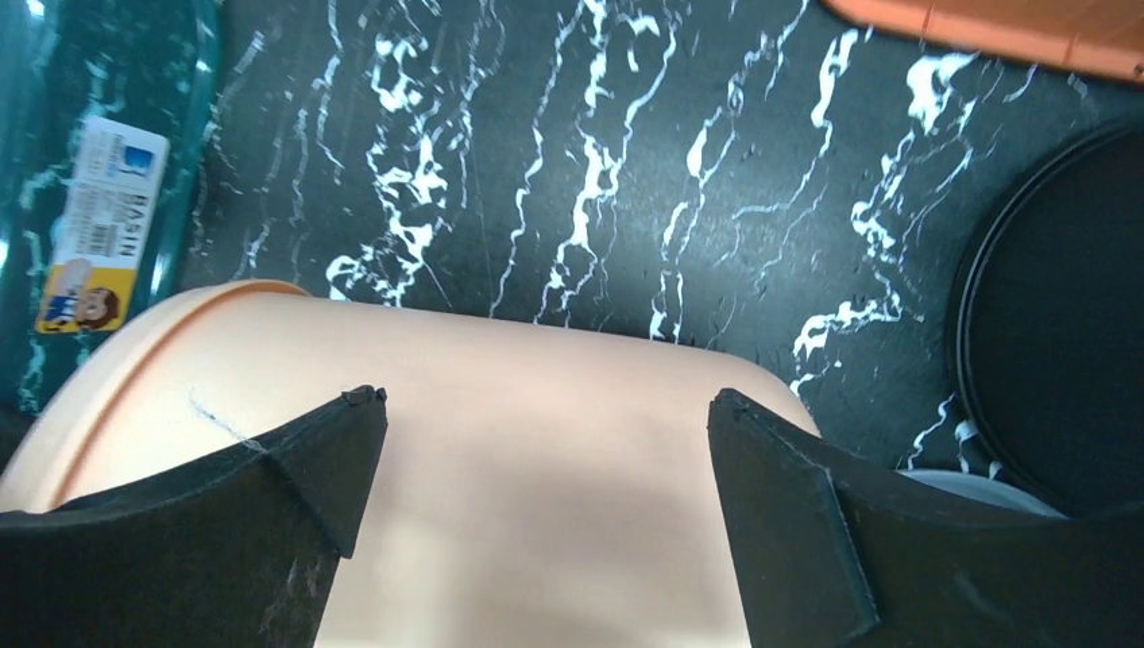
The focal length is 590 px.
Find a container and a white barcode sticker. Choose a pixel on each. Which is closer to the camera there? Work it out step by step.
Container: pixel (541, 540), depth ≈ 15.6 cm
White barcode sticker: pixel (120, 161), depth ≈ 32.9 cm
Compare the depths: 15.6 < 32.9
Answer: container
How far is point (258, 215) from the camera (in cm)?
36.5
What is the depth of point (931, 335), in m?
0.337
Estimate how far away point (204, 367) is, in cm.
18.1
